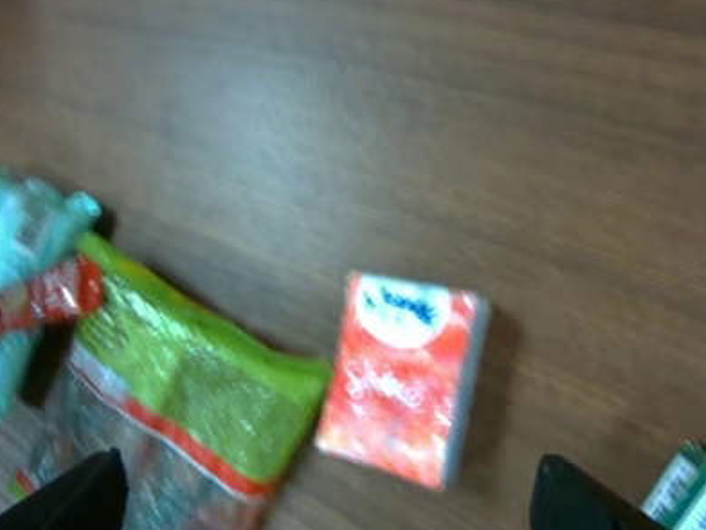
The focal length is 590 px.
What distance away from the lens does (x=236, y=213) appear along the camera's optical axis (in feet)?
0.949

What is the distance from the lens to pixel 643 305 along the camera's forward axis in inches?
8.71

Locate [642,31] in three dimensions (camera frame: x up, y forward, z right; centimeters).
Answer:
(9.2, 23.4, 11.4)

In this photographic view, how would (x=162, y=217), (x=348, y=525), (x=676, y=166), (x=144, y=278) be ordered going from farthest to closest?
(x=162, y=217)
(x=144, y=278)
(x=348, y=525)
(x=676, y=166)

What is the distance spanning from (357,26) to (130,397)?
0.673 ft

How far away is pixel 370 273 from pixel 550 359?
0.082 metres

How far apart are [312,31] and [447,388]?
0.605ft

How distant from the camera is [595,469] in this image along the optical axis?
0.722 ft

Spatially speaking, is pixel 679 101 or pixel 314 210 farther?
pixel 314 210

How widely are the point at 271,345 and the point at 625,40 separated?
0.197 metres

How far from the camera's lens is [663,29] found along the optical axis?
23.1cm

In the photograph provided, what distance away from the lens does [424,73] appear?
264mm

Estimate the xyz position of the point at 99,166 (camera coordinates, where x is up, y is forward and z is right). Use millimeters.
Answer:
(56, 326, -144)

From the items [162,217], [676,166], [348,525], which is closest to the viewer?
[676,166]

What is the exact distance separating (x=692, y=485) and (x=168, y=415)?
204 millimetres

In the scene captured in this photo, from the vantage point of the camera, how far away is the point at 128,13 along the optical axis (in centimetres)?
33.3

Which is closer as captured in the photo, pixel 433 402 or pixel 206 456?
pixel 433 402

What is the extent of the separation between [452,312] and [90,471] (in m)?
0.153

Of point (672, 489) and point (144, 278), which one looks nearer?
point (672, 489)

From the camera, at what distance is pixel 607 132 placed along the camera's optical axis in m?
0.234

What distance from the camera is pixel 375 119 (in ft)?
0.884

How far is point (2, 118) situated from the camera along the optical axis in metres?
0.361

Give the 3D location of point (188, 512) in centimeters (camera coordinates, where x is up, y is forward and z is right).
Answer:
(-10.9, 25.3, -7.3)
